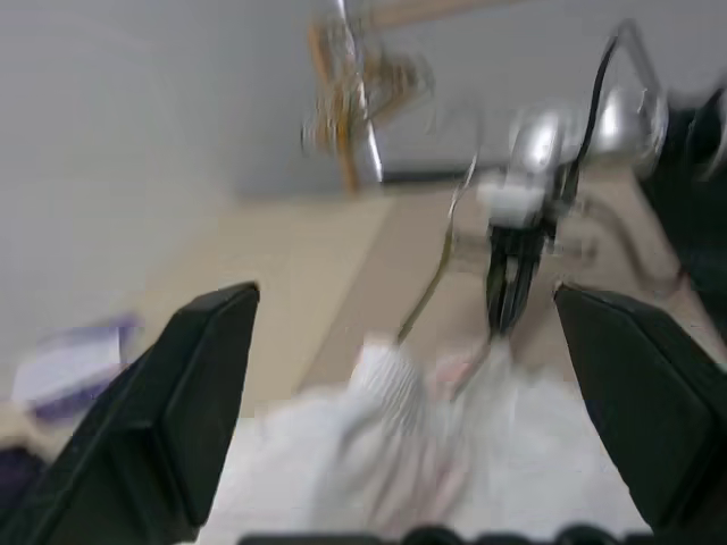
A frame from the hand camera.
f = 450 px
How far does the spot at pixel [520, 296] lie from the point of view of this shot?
38.7 cm
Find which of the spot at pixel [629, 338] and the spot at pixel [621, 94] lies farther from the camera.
the spot at pixel [621, 94]
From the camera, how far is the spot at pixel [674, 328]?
7.4 cm
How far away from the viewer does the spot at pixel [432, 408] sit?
36.8 cm
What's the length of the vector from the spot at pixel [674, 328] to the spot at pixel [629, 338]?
0.7 cm
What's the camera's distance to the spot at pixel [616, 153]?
35.3 cm
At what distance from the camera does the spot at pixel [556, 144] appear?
35.2 cm
